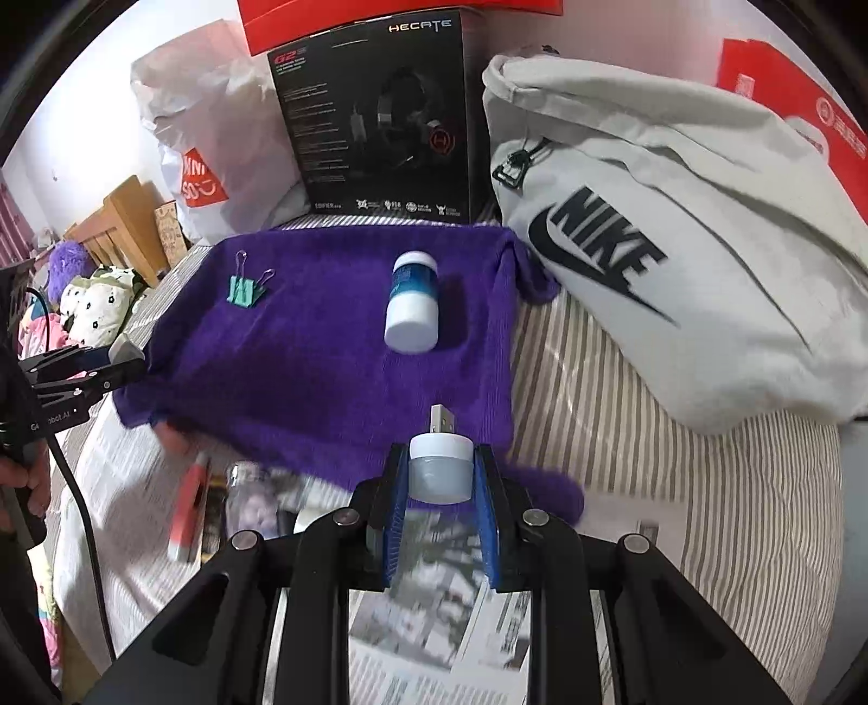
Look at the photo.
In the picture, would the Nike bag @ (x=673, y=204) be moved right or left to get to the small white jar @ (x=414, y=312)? left
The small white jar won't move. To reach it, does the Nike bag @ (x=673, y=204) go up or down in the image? down
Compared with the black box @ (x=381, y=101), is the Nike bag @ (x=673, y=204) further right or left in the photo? right
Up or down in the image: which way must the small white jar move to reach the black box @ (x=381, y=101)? up
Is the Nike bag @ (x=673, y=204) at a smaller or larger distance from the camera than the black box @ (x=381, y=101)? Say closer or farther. closer
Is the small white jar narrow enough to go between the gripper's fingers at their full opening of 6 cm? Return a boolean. true
